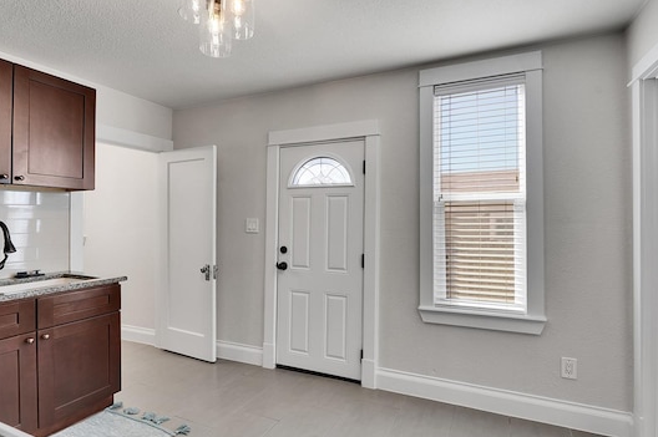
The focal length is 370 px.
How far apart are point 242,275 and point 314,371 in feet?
3.65

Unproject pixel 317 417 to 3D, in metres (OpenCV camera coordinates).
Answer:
(-0.07, 1.34, 2.49)

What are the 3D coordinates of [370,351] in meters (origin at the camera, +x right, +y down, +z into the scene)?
(0.34, 1.06, 2.90)

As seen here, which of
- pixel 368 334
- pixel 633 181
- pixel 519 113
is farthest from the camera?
pixel 368 334

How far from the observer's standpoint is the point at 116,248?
437 centimetres

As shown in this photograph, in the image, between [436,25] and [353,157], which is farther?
[353,157]

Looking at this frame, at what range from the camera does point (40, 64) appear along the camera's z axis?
9.58 ft

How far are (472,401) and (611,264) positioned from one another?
1303 millimetres

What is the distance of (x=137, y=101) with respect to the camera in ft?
11.9

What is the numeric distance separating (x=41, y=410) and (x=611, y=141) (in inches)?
152

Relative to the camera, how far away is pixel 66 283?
2782mm

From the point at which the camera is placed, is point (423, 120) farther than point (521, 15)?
Yes

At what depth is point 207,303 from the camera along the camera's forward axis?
138 inches

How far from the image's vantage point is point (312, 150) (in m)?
3.21

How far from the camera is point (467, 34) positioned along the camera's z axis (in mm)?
2261

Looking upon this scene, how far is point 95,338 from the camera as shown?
2.64 metres

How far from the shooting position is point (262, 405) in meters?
2.68

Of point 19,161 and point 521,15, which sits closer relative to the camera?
point 521,15

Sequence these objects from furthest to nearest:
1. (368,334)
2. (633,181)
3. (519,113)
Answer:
(368,334)
(519,113)
(633,181)

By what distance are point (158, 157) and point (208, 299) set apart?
154 centimetres

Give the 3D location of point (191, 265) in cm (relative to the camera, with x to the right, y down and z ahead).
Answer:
(-132, 46, 364)

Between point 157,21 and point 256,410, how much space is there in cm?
260

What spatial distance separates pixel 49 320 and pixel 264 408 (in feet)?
4.85
